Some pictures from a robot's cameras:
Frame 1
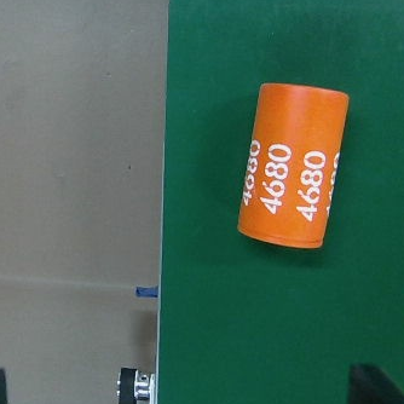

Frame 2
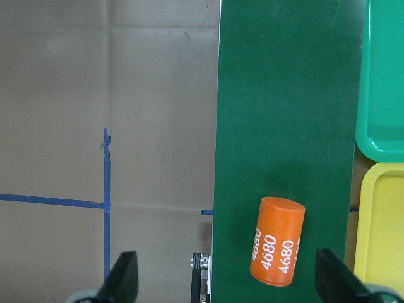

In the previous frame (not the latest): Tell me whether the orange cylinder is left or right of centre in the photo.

right

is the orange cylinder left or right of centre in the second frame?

right

